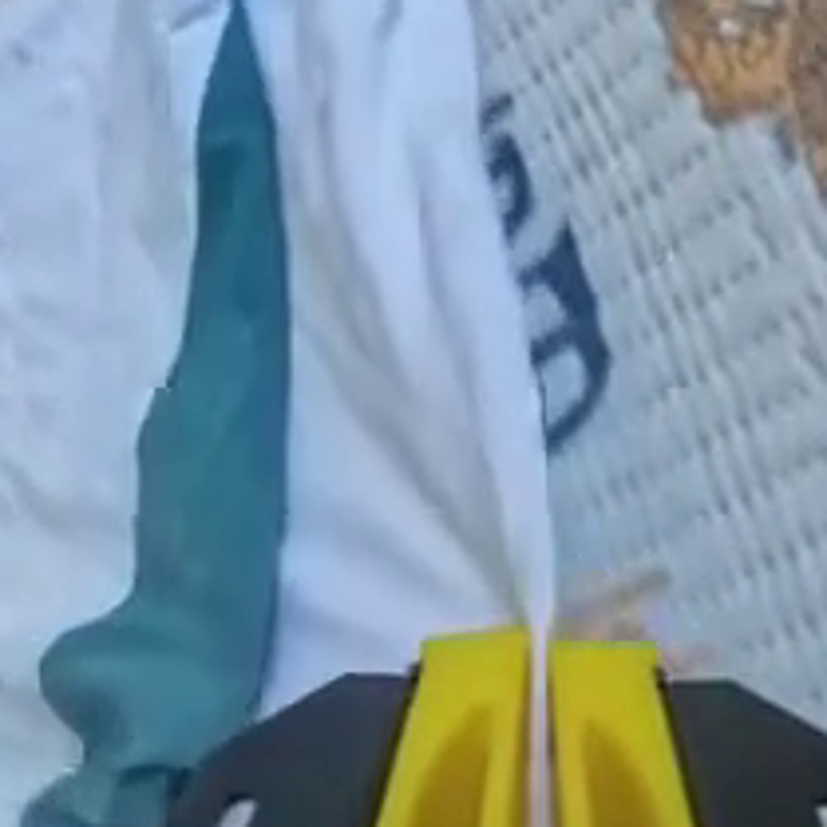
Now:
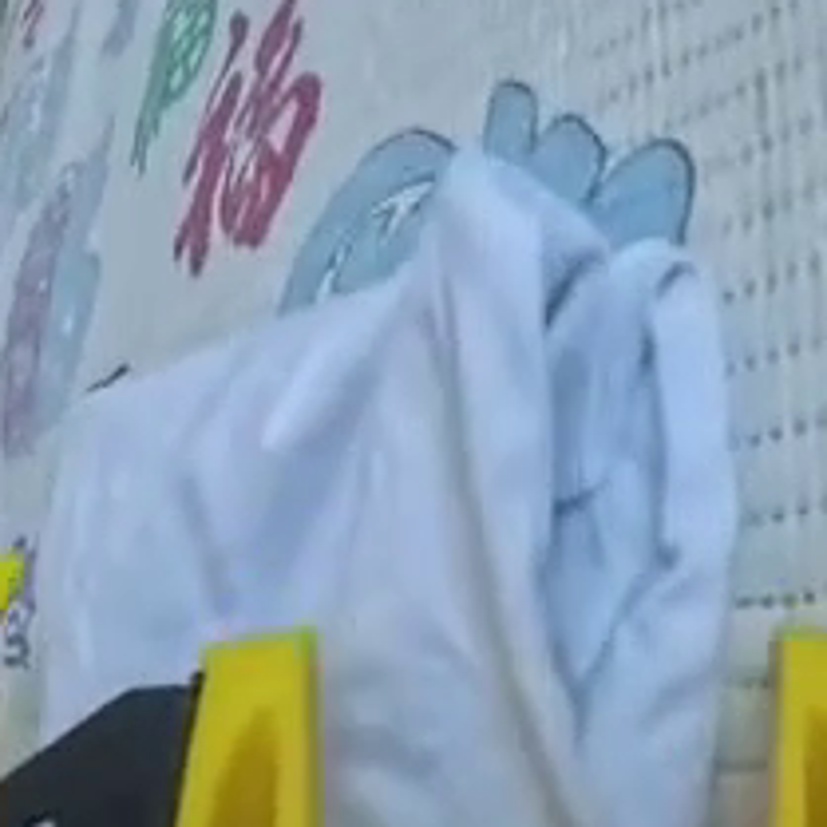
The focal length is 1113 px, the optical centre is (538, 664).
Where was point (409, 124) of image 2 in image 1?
out of view
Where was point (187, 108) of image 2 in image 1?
out of view
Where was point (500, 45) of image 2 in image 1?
out of view
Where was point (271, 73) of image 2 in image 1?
out of view
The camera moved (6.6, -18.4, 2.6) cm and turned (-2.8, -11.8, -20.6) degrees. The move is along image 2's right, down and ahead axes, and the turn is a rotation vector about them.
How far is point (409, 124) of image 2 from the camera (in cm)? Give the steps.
Match in image 1: out of view, so can't triangulate
Depth by eye ≈ 27.5 cm
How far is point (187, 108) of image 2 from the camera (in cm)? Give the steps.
Match in image 1: out of view, so can't triangulate
Depth by eye ≈ 41.4 cm
